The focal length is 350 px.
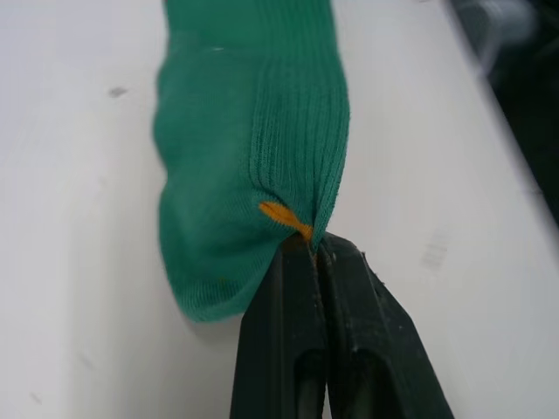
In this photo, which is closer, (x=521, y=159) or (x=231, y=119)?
(x=231, y=119)

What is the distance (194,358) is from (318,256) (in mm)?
61

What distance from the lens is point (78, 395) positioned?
11.0 centimetres

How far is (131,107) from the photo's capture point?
155 millimetres

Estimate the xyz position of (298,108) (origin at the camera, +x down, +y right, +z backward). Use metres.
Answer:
(-0.030, 0.005, -0.104)

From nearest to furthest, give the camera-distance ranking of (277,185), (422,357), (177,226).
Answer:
(422,357), (277,185), (177,226)

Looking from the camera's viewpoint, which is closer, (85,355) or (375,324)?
(375,324)

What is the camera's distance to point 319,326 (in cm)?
6.0

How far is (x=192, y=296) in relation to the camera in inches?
4.44

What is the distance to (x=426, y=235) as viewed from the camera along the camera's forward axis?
12.7 cm

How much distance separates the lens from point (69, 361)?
114mm

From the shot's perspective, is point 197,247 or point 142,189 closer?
point 197,247

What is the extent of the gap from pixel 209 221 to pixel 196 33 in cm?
8.5

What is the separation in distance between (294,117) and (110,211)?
8.3 centimetres

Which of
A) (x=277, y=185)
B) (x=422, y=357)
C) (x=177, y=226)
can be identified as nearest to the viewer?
(x=422, y=357)

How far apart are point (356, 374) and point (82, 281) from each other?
107 mm

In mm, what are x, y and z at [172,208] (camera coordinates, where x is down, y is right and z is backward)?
(0, -39, -126)

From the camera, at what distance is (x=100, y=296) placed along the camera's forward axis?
0.122 meters

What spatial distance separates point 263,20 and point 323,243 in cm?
9.1

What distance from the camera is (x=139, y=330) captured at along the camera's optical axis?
0.117 m

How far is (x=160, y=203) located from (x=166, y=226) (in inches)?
0.48

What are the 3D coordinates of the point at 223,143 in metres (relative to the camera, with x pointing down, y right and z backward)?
(-0.021, -0.018, -0.112)

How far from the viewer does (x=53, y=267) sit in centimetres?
12.7
